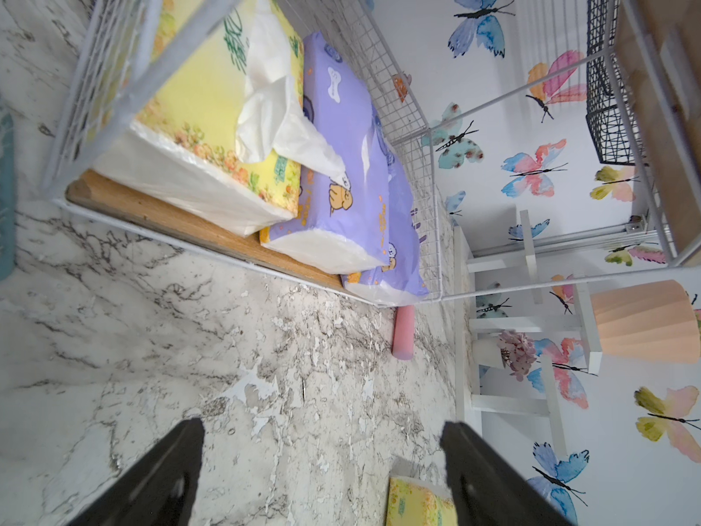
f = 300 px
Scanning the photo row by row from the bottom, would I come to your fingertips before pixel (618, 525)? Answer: no
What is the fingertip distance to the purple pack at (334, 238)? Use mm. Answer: 111 millimetres
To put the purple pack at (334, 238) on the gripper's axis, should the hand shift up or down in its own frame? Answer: up
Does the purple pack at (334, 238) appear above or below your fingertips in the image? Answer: above
